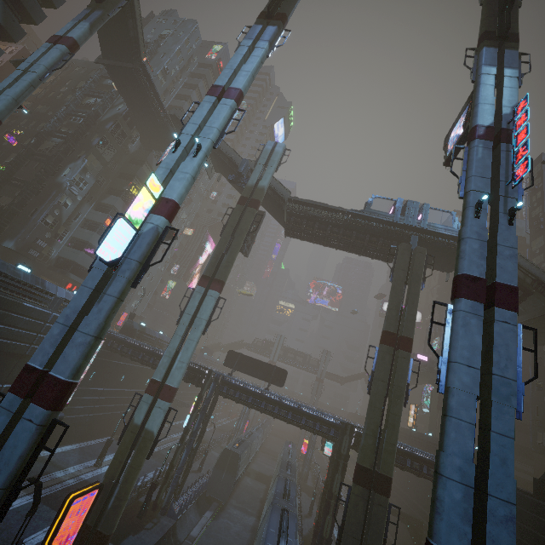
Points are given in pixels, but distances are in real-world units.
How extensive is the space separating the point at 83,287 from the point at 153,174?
6.02 m

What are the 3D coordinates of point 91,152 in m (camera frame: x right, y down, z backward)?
(-22.62, -15.06, -34.06)

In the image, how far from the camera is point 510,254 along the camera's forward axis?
11234mm

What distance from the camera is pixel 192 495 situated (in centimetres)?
2770

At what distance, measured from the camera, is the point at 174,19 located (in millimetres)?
45562

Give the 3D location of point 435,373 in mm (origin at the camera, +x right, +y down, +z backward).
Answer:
(25247, 15623, -42188)

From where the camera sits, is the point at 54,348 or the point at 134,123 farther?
the point at 134,123

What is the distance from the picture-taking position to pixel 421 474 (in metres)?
23.1

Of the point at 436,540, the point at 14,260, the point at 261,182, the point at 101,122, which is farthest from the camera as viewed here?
the point at 101,122

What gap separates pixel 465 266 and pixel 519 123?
8212mm

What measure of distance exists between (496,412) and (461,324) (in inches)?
116

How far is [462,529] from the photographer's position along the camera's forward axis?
7.89 meters

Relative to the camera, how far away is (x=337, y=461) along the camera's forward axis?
2380 centimetres

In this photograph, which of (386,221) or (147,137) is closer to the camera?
(386,221)

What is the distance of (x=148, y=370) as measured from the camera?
39875 millimetres

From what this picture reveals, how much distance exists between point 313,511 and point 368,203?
40.2 meters

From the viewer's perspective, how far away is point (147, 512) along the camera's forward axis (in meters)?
23.0

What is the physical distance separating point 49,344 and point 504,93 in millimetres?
25889

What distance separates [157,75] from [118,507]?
4994 cm

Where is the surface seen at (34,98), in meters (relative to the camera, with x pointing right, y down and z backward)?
(-34.28, -25.08, -39.25)

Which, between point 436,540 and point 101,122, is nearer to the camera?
point 436,540

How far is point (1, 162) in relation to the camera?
1344 inches

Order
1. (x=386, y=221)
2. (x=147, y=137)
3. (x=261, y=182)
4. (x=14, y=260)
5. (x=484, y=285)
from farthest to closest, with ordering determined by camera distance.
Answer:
(x=147, y=137) > (x=14, y=260) > (x=261, y=182) > (x=386, y=221) > (x=484, y=285)
